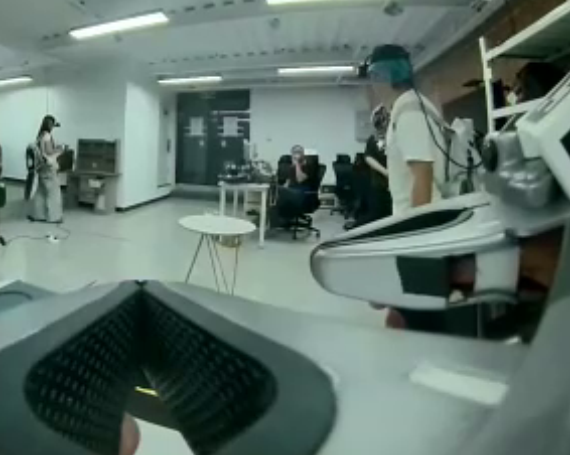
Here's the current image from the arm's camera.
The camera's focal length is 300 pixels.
**Question:** For this image, determine the depth of the spot at pixel (125, 67). Give it in m.
**Answer:** 4.12 metres

**Question:** Could you figure out which of the spot at pixel (252, 210) and the spot at pixel (15, 296) is farther away?
**Answer:** the spot at pixel (252, 210)

**Question:** If I'm looking through this camera, how far away is the spot at pixel (144, 236) in m?
**Answer:** 3.65 metres

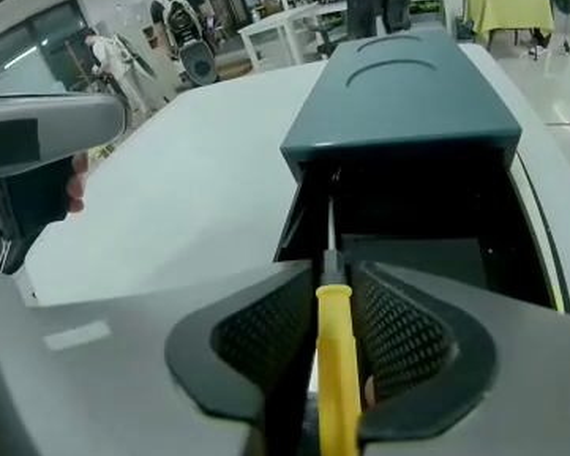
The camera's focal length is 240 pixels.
**Question:** For this image, determine the depth of the spot at pixel (199, 190). Give it in m.
**Answer:** 0.30 metres

**Question:** Could you figure out which of the spot at pixel (338, 76) and the spot at pixel (469, 7) is farther away?
**Answer:** the spot at pixel (469, 7)

**Question:** If I'm looking through this camera, how far away is the spot at pixel (280, 158) in m?
**Answer:** 0.28 metres

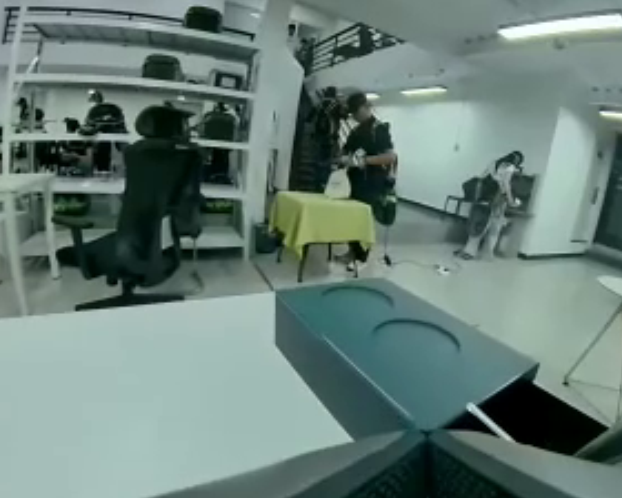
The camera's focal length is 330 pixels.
**Question:** For this image, determine the depth of the spot at pixel (476, 96). Give it in m.
**Answer:** 4.73 metres

**Question:** Could you figure out which of the spot at pixel (396, 370) and the spot at pixel (161, 221) is farther away?
**Answer:** the spot at pixel (161, 221)

**Question:** If I'm looking through this camera, how far away is the spot at pixel (243, 347) in m?
**Answer:** 0.40 metres

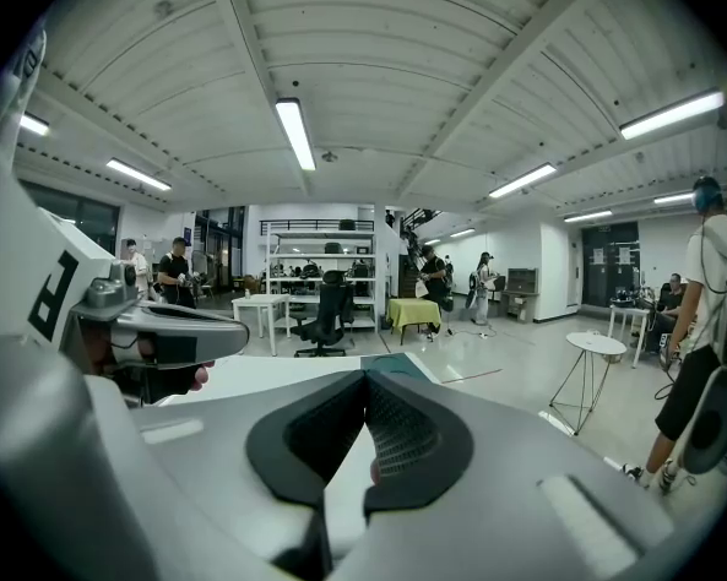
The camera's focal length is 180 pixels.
**Question:** For this image, determine the depth of the spot at pixel (364, 455). Give it in m.
**Answer:** 0.30 metres

**Question:** Could you figure out which of the spot at pixel (493, 222) and the spot at pixel (414, 347) is farther away?
**Answer:** the spot at pixel (493, 222)

**Question:** If I'm looking through this camera, how far away is the spot at pixel (224, 195) in m?
**Answer:** 3.28 metres

